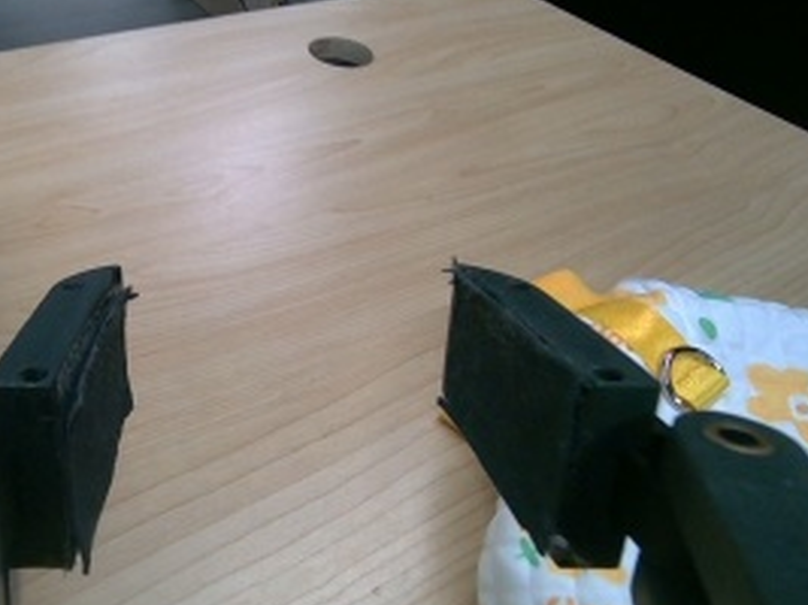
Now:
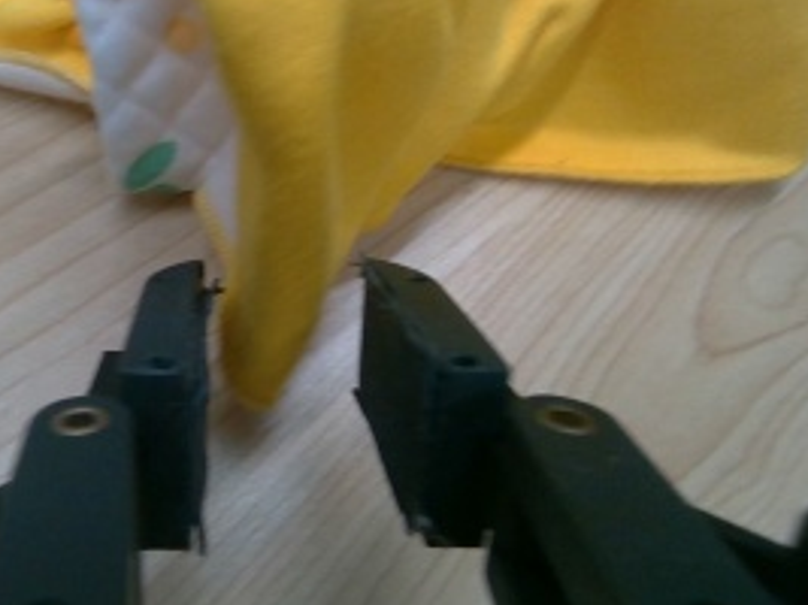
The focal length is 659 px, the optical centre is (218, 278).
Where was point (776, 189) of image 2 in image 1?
hidden
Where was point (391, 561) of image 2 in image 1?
out of view
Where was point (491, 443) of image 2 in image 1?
on the gripper
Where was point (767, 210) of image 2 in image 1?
hidden
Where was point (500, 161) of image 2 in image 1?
hidden
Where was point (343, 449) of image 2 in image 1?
out of view
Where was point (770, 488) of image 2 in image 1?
out of view
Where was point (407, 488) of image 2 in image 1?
on the gripper
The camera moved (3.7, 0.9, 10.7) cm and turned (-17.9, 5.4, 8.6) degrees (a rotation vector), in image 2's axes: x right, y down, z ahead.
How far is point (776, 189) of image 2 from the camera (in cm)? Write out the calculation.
Match in image 1: hidden, so can't triangulate
Depth by eye: about 16.1 cm
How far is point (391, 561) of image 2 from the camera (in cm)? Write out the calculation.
Match in image 1: out of view, so can't triangulate
Depth by eye: about 11.5 cm
